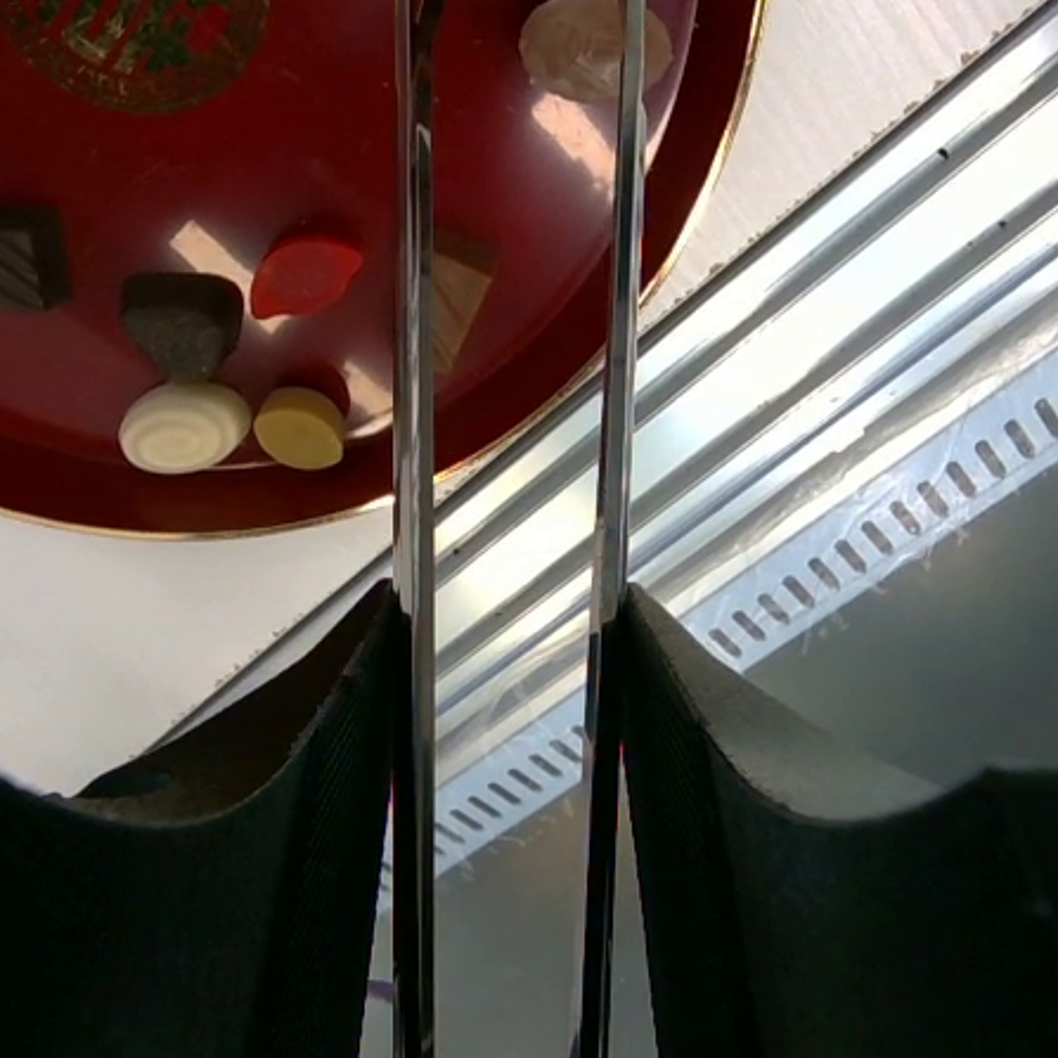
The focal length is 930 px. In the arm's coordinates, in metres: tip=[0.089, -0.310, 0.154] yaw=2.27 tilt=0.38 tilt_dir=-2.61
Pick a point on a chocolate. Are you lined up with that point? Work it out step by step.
Chocolate: at (181, 318)
Going straight down, the gripper lands at: (477, 329)
Gap right in the image ≈ -0.080 m
Gap up in the image ≈ 0.009 m
Image right, in the arm's axes = (cos(yaw), sin(yaw)) = (cos(2.27), sin(2.27)) = (-0.644, 0.765)
Image up, in the arm's axes = (-sin(yaw), cos(yaw)) = (-0.765, -0.644)
Move = gap right × image right + gap up × image up = -0.080 × (-0.644, 0.765) + 0.009 × (-0.765, -0.644) = (0.045, -0.067) m
Goal = tip + move = (0.089, -0.310) + (0.045, -0.067) = (0.134, -0.377) m
Length of the move = √(0.045² + (-0.067)²) = 0.081 m
Lined up (within 0.02 m)? 0.081 ≥ 0.02, so no
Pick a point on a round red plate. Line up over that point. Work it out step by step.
Round red plate: at (181, 81)
Going straight down, the gripper lands at: (477, 329)
Gap right in the image ≈ -0.074 m
Gap up in the image ≈ 0.067 m
Image right, in the arm's axes = (cos(yaw), sin(yaw)) = (cos(2.27), sin(2.27)) = (-0.644, 0.765)
Image up, in the arm's axes = (-sin(yaw), cos(yaw)) = (-0.765, -0.644)
Move = gap right × image right + gap up × image up = -0.074 × (-0.644, 0.765) + 0.067 × (-0.765, -0.644) = (-0.004, -0.100) m
Goal = tip + move = (0.089, -0.310) + (-0.004, -0.100) = (0.085, -0.410) m
Length of the move = √((-0.004)² + (-0.100)²) = 0.100 m
Already lined up (within 0.02 m)? 0.100 ≥ 0.02, so no
